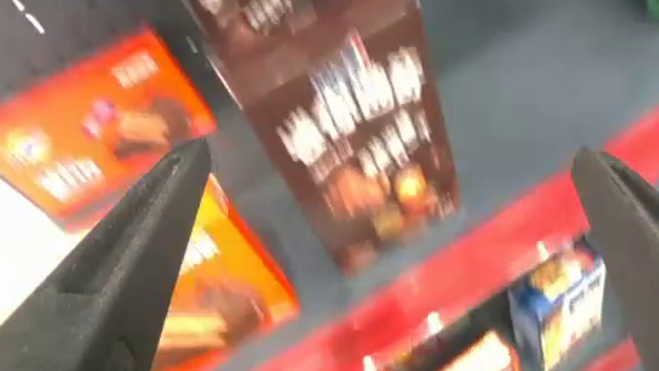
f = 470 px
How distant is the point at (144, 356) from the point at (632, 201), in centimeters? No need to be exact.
Approximately 10 centimeters

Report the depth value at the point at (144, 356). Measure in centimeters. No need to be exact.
Approximately 9 centimeters

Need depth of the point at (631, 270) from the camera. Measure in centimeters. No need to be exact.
Approximately 9 centimeters

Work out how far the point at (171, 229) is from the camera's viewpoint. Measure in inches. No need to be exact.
Approximately 4 inches

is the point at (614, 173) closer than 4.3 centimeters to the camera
No

